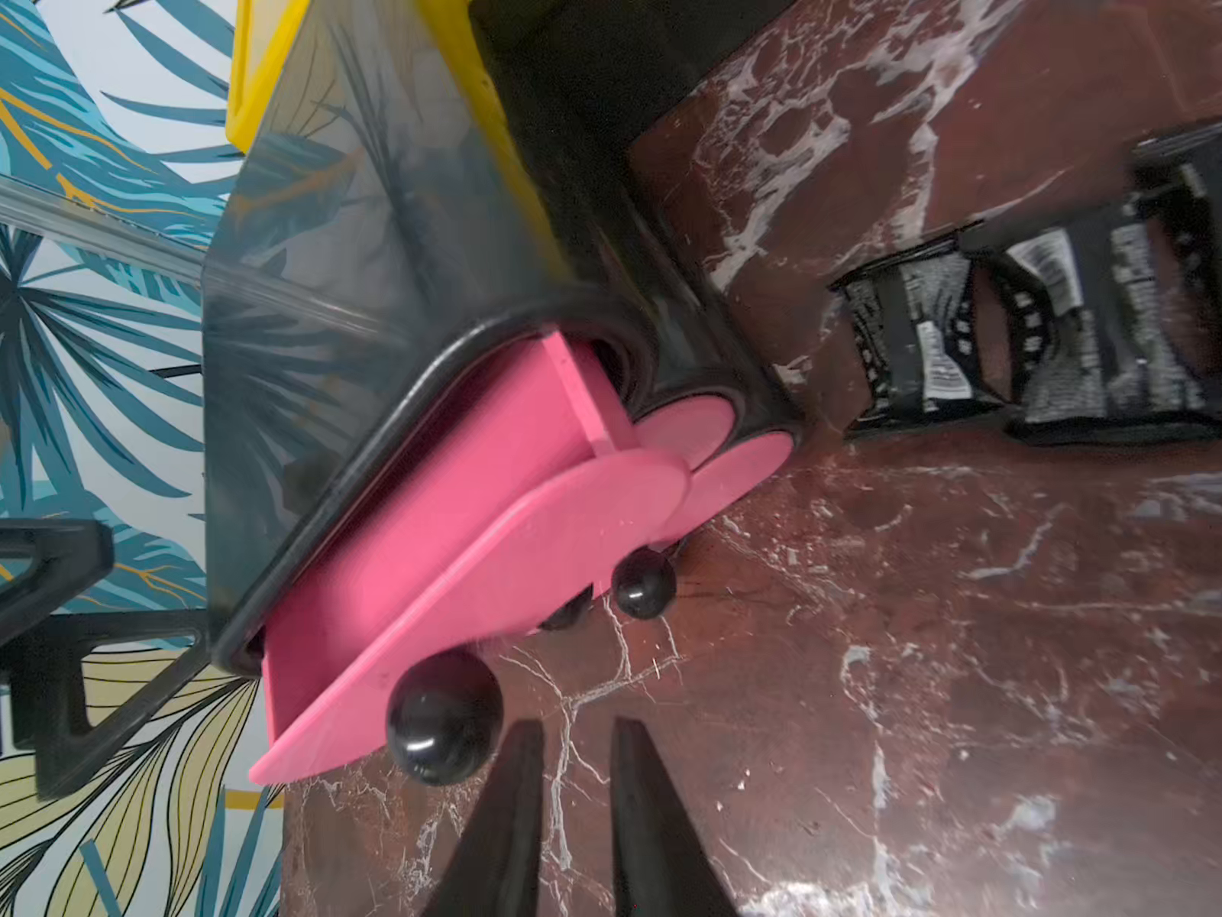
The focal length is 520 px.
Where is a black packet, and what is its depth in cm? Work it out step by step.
Location: (908, 294)
Edge pixels: (886, 258), (926, 427)
Size in the image = √((926 − 886)² + (427 − 258)²) = 174 px
Real size ≈ 6.5 cm
Distance = focal length × real size ÷ size in the image = 520 × 6.5 ÷ 174 = 19.4 cm
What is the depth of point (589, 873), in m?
0.276
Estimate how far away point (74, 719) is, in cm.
20.6
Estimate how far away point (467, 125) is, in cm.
13.7
